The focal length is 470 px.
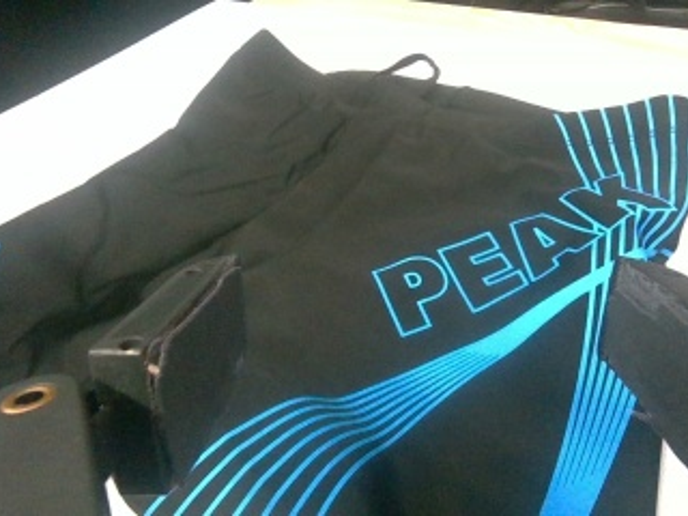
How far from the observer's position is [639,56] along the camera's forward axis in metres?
0.352

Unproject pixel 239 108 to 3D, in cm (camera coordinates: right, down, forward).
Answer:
(-8.0, -11.6, 36.9)

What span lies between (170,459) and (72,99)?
52.1cm

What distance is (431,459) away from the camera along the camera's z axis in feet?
0.560

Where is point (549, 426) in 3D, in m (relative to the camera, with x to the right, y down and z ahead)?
(0.077, 0.063, 0.169)

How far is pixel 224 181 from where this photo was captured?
0.318 m

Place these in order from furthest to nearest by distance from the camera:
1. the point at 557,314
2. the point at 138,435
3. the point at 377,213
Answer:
the point at 377,213
the point at 557,314
the point at 138,435

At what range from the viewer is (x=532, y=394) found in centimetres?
17.8

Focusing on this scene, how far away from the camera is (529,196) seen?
246mm

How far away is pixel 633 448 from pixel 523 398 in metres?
0.040

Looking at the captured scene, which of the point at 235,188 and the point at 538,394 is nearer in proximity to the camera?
the point at 538,394

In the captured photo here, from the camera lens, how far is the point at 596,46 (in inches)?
14.81

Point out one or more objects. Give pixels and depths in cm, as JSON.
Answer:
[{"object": "drawstring", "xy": [407, 63], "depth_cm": 38.3}]

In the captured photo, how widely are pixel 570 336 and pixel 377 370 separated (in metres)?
0.082

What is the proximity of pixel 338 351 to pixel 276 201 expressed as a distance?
0.117 m

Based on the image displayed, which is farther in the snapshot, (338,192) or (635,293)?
(338,192)

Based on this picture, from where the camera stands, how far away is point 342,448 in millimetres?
171

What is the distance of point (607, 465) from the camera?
15.7 cm
